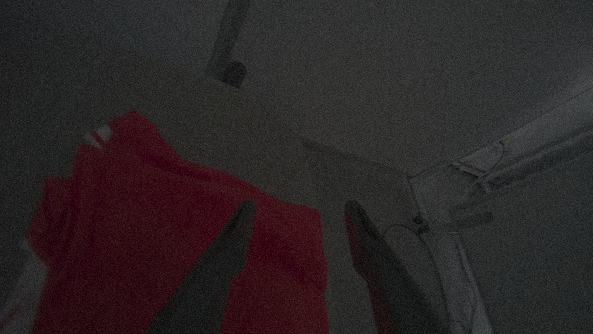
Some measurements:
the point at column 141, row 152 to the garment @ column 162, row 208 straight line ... 55 mm
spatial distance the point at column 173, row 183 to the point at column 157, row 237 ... 47 mm
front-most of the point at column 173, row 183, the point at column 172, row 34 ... the point at column 173, row 183
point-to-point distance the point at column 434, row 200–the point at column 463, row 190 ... 423 mm
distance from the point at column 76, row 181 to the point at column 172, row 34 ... 313 mm
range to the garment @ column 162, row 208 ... 179 mm
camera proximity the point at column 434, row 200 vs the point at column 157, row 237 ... the point at column 157, row 237
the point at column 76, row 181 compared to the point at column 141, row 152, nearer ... the point at column 76, row 181
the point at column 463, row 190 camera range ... 1340 mm
